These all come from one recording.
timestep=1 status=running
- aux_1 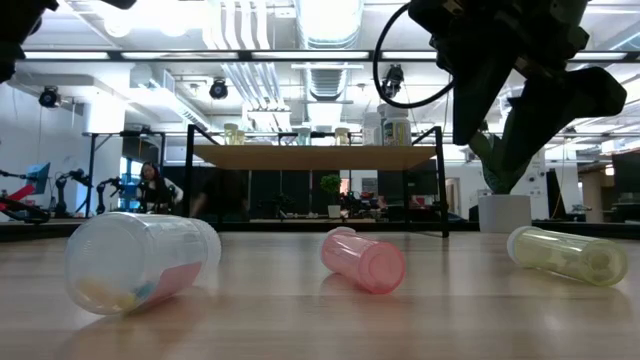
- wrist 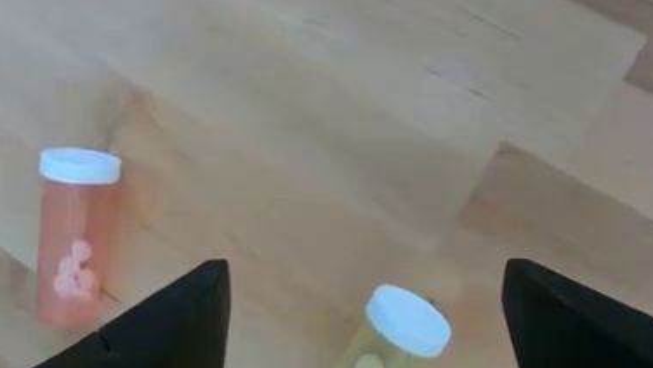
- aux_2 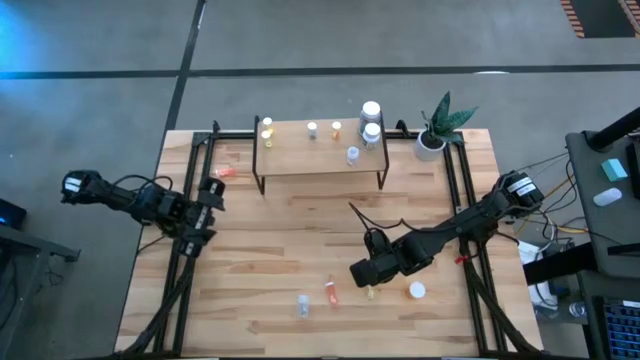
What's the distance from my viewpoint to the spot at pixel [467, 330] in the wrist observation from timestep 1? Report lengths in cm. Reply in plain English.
Looks like 17.9 cm.
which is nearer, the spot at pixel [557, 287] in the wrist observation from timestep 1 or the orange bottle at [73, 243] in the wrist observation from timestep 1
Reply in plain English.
The spot at pixel [557, 287] in the wrist observation from timestep 1 is in front.
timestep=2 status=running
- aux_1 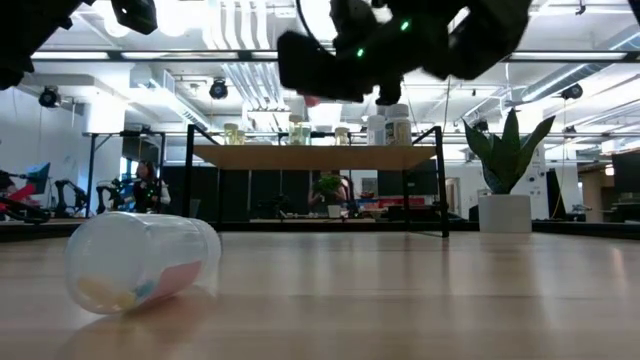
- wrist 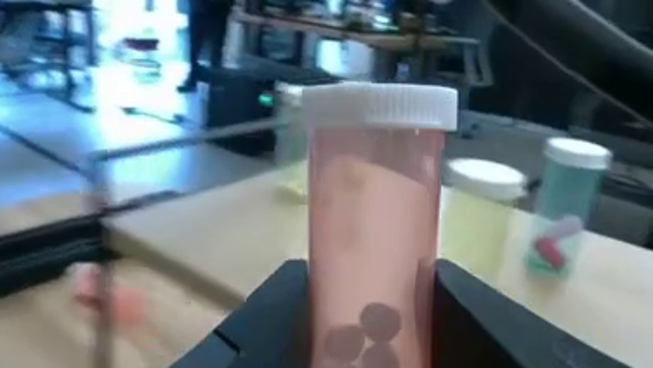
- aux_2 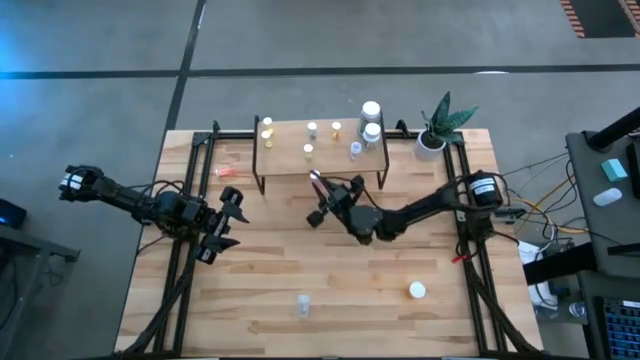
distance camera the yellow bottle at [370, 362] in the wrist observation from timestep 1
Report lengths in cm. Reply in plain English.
The yellow bottle at [370, 362] in the wrist observation from timestep 1 sits about 18.7 cm away.
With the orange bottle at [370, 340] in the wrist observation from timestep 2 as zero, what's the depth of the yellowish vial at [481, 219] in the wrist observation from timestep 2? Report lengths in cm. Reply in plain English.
It's 10.8 cm farther away.
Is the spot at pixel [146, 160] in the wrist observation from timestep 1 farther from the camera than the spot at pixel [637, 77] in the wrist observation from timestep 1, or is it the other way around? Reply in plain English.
The spot at pixel [146, 160] in the wrist observation from timestep 1 is more distant.
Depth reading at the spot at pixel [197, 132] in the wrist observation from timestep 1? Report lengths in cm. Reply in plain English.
Around 19.9 cm.
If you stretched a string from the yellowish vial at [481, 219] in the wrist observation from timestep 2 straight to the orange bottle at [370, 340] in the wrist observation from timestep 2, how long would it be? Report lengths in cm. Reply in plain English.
My estimate is 11.9 cm.
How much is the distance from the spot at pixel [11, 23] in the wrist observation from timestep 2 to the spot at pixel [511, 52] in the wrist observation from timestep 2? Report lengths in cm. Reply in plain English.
Straight line: 350.5 cm.
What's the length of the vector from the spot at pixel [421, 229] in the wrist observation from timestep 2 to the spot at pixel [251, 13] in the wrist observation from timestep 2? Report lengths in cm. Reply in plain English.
Somewhere around 385.0 cm.
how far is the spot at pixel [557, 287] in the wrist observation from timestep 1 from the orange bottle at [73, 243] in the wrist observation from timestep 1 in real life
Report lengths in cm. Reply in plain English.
Around 17.3 cm.
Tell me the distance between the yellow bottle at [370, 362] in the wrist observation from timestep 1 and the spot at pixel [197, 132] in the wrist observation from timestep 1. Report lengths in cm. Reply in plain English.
Looks like 9.9 cm.
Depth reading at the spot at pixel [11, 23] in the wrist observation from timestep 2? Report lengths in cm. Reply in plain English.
About 390.9 cm.
